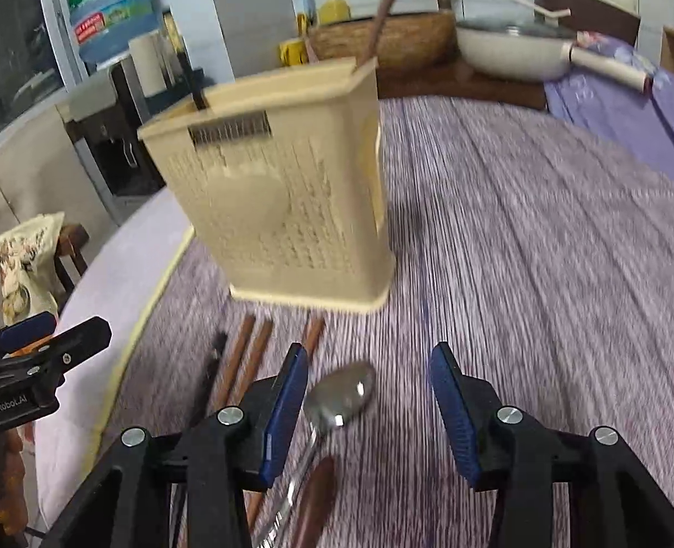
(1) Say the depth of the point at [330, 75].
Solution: It's about 18.3 cm away.
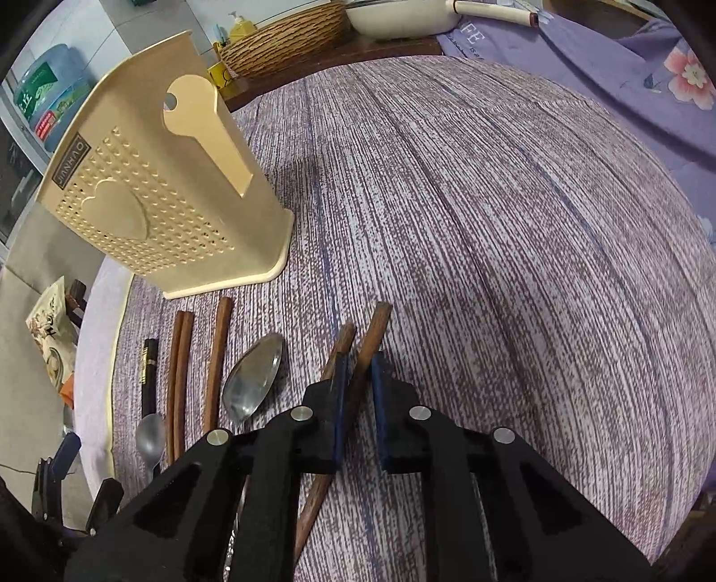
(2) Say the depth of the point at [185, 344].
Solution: It's about 16.8 cm away.
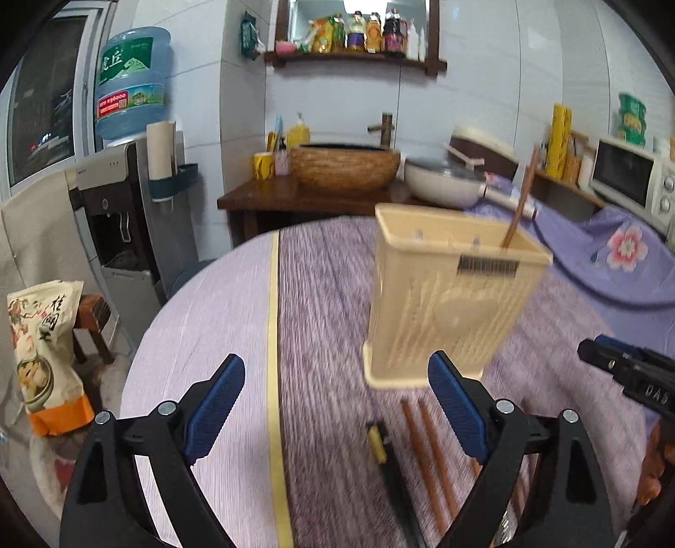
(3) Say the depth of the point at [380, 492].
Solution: It's about 15.0 cm away.
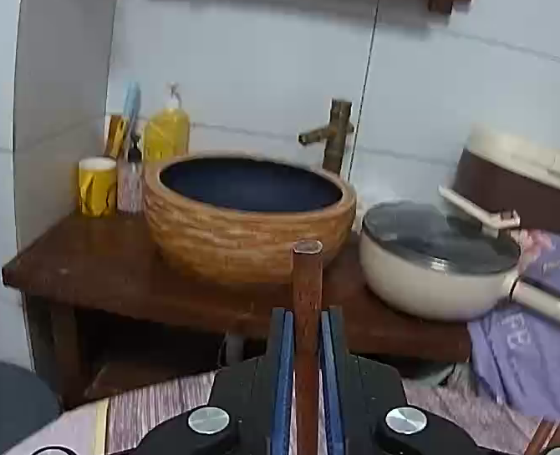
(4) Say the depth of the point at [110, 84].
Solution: It's about 112.6 cm away.
